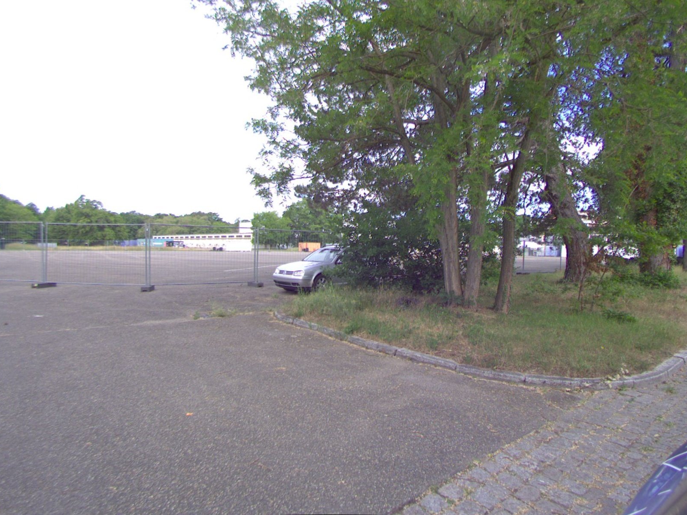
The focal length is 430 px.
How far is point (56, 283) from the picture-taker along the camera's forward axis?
14084 millimetres

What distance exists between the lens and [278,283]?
1300 centimetres

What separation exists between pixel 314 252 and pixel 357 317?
693cm

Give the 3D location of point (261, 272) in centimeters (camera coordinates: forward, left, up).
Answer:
(2138, 411, -74)

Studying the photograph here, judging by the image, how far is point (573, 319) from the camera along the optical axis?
7802mm

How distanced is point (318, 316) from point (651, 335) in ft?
17.7

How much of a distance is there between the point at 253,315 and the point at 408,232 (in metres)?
3.79

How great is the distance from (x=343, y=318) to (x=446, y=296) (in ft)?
7.42

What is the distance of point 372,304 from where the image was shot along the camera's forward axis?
8.84 m

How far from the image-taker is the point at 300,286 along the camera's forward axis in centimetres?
1223

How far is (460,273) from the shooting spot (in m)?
9.75

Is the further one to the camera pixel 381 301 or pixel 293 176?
pixel 293 176

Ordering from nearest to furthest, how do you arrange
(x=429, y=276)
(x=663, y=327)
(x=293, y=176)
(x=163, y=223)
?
(x=663, y=327) < (x=429, y=276) < (x=293, y=176) < (x=163, y=223)

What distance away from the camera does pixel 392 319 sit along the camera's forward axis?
289 inches

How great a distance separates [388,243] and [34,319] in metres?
7.32

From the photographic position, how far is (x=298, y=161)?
33.4ft

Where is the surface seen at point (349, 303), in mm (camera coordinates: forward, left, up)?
(7910, -111, -824)

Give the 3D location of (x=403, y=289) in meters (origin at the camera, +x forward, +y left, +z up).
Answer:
(9.95, -1.39, -0.71)

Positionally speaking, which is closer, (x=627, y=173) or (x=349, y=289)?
(x=627, y=173)

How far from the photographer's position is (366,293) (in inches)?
360

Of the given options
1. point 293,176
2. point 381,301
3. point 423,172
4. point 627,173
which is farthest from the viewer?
point 293,176

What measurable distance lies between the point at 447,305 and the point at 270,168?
5.24 meters

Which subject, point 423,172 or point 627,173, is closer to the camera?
point 423,172
